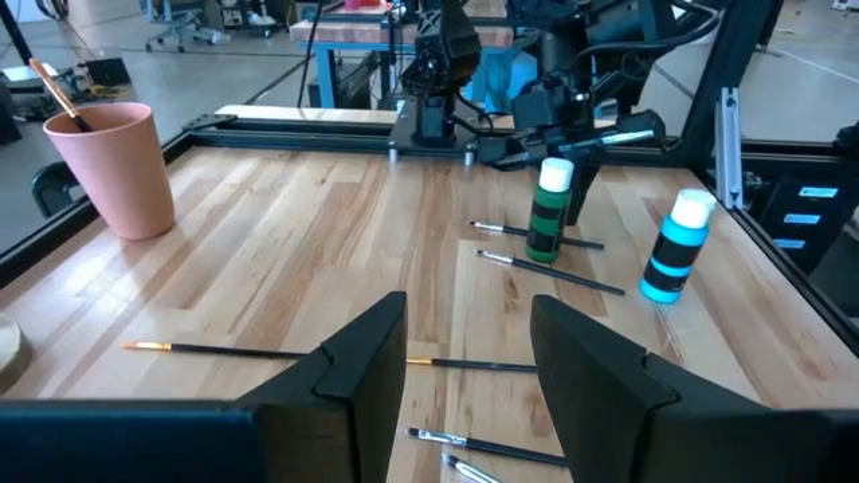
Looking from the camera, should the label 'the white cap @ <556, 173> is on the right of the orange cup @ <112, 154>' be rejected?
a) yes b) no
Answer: b)
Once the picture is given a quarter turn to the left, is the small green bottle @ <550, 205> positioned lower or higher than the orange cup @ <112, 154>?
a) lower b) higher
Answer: b)
